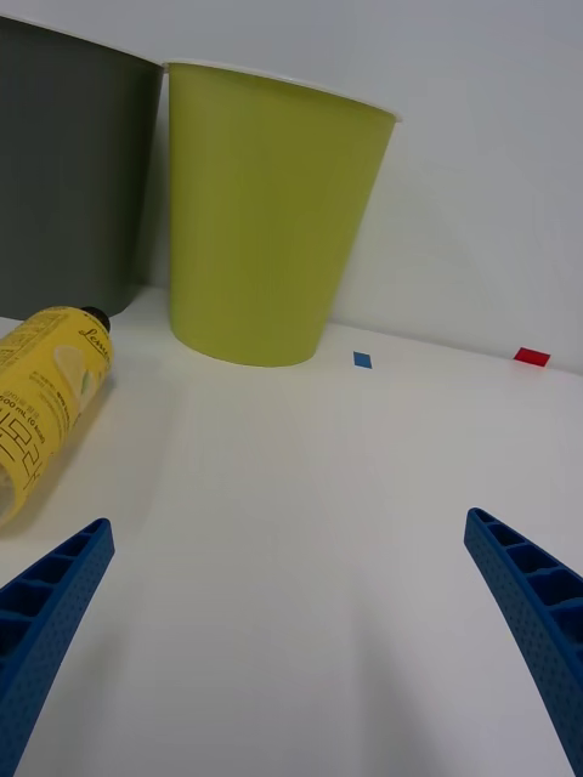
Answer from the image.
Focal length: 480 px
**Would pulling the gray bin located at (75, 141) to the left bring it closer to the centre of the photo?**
no

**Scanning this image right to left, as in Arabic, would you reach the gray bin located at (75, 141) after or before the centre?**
after

